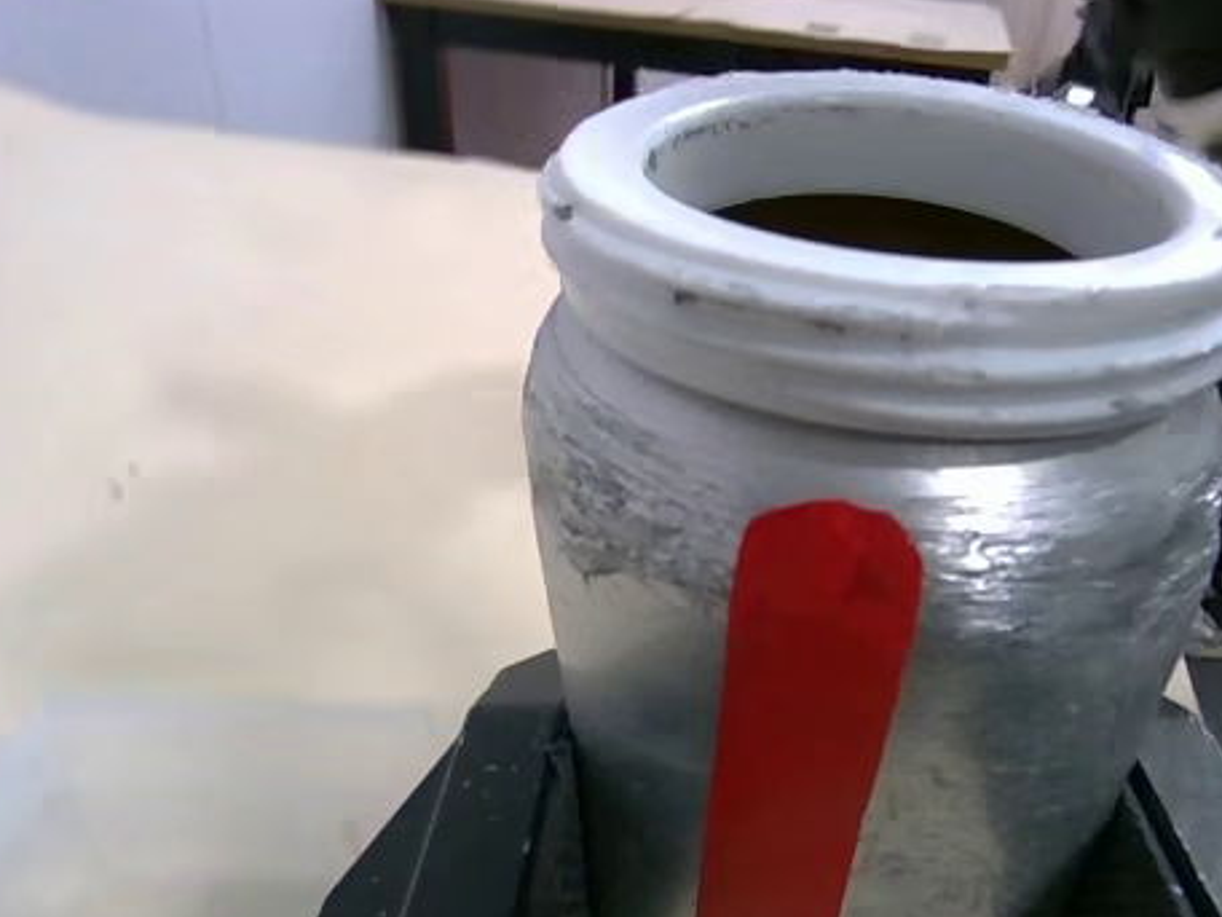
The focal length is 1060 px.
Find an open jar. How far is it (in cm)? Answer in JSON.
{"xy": [880, 634], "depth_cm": 5.7}
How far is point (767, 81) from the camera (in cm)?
7.2
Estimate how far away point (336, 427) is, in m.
0.384
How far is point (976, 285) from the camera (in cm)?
5.2
